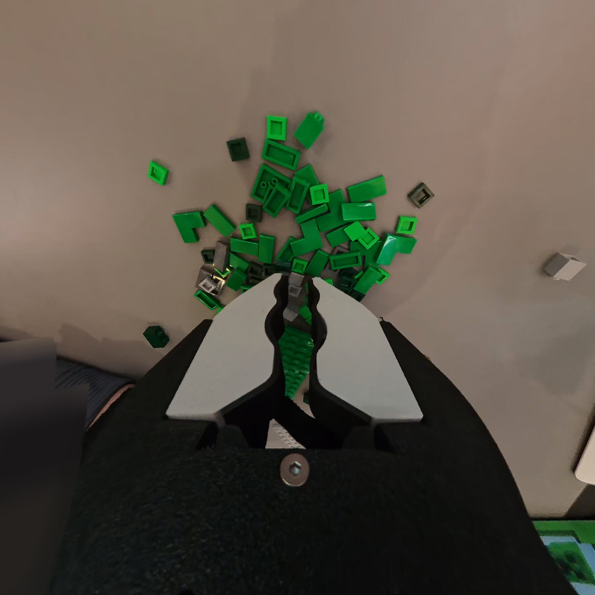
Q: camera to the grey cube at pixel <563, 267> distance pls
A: 0.117 meters
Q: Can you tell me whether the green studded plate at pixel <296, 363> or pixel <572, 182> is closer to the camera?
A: pixel <572, 182>
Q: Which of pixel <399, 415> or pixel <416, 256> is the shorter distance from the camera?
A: pixel <399, 415>
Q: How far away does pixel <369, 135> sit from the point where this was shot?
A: 0.103 meters
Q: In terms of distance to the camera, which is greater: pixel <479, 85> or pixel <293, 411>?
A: pixel <293, 411>
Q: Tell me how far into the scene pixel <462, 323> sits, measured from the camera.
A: 0.154 meters
